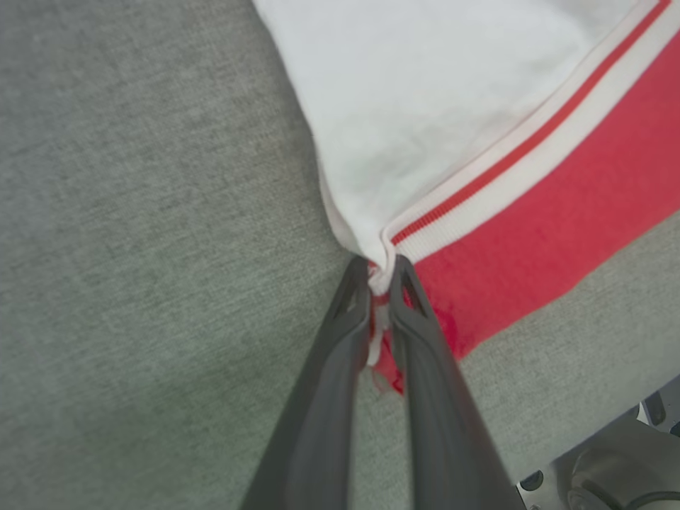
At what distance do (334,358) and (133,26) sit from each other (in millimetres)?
93

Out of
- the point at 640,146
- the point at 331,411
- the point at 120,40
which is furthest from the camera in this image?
the point at 640,146

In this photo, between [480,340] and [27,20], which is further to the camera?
[480,340]

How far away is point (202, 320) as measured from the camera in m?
0.099

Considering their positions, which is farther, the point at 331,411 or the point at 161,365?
the point at 161,365

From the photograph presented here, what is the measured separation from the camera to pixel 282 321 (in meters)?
0.102

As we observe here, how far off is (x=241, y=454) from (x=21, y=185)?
0.095 meters

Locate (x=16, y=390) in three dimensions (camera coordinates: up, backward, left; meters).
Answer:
(-0.036, -0.096, 0.086)

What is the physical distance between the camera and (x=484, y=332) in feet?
0.371

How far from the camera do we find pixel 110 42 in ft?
0.277

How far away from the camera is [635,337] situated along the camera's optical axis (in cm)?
12.7

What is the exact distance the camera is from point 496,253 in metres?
0.107

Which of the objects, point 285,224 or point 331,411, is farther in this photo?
point 285,224

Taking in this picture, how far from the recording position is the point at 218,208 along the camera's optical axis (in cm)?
9.4

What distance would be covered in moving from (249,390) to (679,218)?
16.6cm

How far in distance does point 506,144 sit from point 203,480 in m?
0.139

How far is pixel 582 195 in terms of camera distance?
0.107 metres

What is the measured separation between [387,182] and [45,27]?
9.2 cm

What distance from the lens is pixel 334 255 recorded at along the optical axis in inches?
3.95

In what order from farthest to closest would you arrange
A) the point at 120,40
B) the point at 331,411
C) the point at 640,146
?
the point at 640,146 > the point at 120,40 > the point at 331,411

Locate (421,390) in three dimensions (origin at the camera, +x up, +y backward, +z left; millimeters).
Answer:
(-26, -66, -16)

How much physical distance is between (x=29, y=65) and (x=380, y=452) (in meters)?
0.148

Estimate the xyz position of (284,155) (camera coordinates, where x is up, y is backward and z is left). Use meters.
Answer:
(0.027, -0.093, 0.015)
